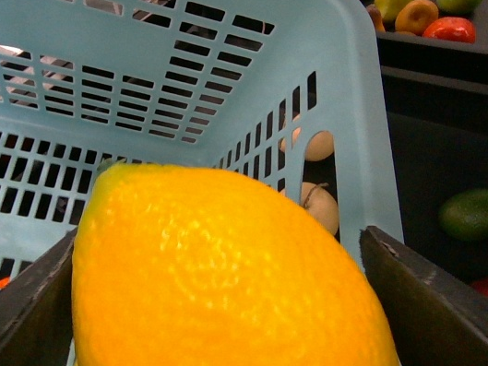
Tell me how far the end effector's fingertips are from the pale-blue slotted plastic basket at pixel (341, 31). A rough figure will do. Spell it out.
One hundred forty-six millimetres.
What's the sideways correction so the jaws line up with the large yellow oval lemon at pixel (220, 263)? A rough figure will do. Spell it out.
Left three millimetres.
